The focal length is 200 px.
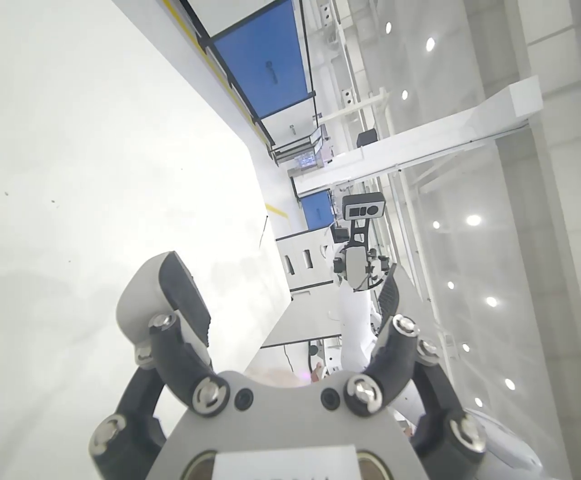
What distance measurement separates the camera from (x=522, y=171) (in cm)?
235.3

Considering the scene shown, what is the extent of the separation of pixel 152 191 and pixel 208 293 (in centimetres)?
16.7

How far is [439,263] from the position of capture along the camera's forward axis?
402.7 centimetres

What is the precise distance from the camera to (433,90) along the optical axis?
10.216ft

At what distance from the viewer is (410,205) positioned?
4311mm

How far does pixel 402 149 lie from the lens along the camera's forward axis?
8.687 feet

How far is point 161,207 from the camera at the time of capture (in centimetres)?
26.9

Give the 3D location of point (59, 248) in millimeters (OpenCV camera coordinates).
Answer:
(-173, 3, 155)

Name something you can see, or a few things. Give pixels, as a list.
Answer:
- zip tie (263,231)

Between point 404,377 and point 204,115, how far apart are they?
1.791 feet

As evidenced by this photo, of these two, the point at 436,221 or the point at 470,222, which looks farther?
the point at 436,221

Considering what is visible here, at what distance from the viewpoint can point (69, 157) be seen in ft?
0.577

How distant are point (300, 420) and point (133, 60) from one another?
0.423 metres

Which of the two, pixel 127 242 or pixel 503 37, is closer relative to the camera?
pixel 127 242

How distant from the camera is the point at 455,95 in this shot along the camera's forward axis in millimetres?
2822

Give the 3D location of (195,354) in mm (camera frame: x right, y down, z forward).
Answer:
(-32, 40, 73)

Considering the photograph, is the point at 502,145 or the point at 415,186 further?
the point at 415,186

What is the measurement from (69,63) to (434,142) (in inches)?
129.77
